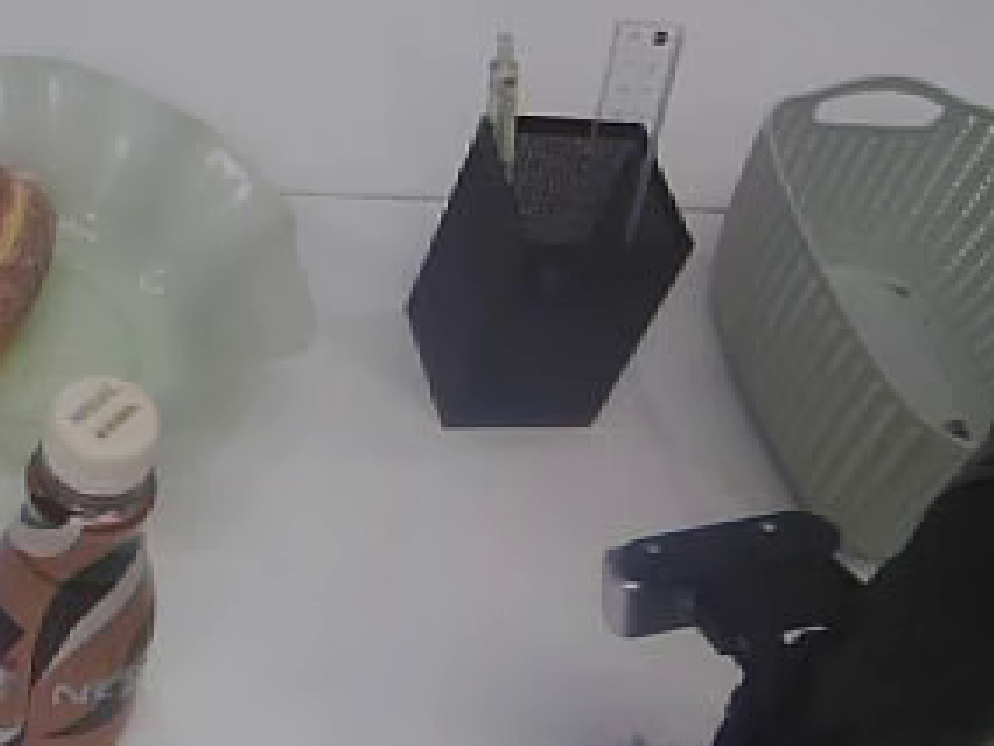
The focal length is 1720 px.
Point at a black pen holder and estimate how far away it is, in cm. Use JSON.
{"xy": [554, 260], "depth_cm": 64.9}
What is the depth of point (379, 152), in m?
0.81
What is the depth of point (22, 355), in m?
0.69
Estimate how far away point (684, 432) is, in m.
0.76
